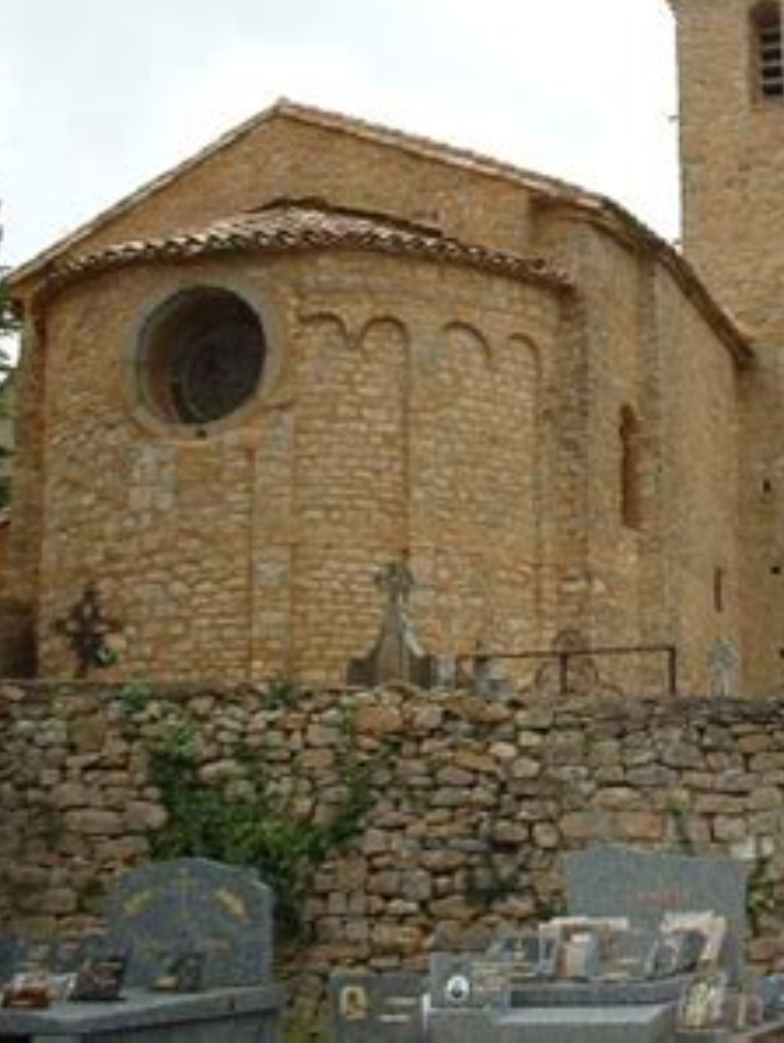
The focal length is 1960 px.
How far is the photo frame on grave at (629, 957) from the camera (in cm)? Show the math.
Endpoints: (604, 953), (657, 953)
Real size ~ 29.5 cm
Size in the image = 657 - 604 = 53 px
Depth = focal length * real size / size in the image = 1960 * 29.5 / 53 = 1090.9 cm
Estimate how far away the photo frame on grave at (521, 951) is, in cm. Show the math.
Endpoints: (486, 958), (555, 951)
Real size ~ 39.7 cm
Size in the image = sqrt((555 - 486)**2 + (958 - 951)**2) = 69 px
Depth = focal length * real size / size in the image = 1960 * 39.7 / 69 = 1127.7 cm
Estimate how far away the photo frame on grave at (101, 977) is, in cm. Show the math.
Endpoints: (73, 980), (124, 979)
Real size ~ 28.6 cm
Size in the image = sqrt((124 - 73)**2 + (980 - 979)**2) = 51 px
Depth = focal length * real size / size in the image = 1960 * 28.6 / 51 = 1099.1 cm
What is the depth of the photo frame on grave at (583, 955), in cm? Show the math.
Endpoints: (580, 930), (580, 980)
Real size ~ 27.9 cm
Size in the image = 980 - 930 = 50 px
Depth = focal length * real size / size in the image = 1960 * 27.9 / 50 = 1093.7 cm
